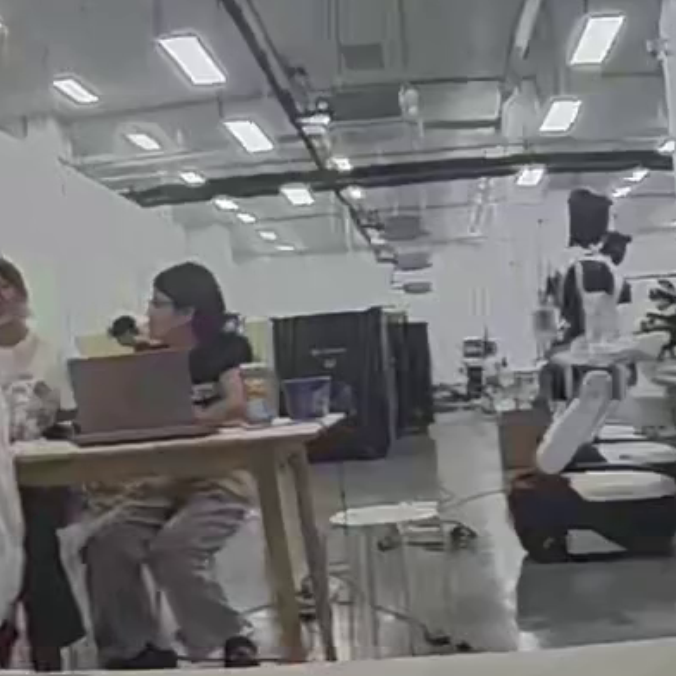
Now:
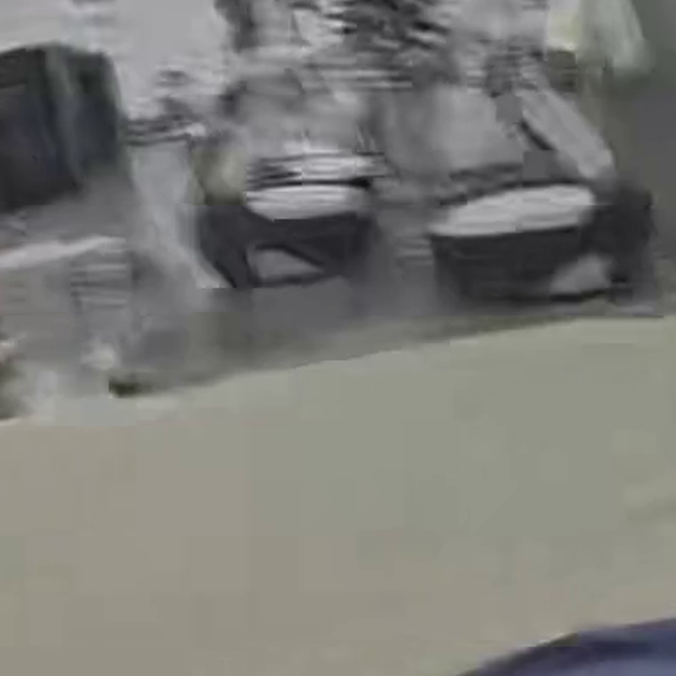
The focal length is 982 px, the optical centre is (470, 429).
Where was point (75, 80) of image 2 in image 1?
[392, 344]
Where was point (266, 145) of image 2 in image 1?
[587, 429]
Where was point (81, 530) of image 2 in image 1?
out of view
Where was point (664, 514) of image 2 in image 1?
out of view
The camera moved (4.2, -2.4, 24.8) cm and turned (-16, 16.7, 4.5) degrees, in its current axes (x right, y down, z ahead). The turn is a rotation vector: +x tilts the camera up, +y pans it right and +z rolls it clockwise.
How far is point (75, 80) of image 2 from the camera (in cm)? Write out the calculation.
Same point in image 1: (392, 344)
Lens distortion: too large to triangulate
Estimated depth ≈ 664.5 cm
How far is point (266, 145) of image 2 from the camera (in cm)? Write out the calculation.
Same point in image 1: (587, 429)
Lens distortion: too large to triangulate
Estimated depth ≈ 365.4 cm
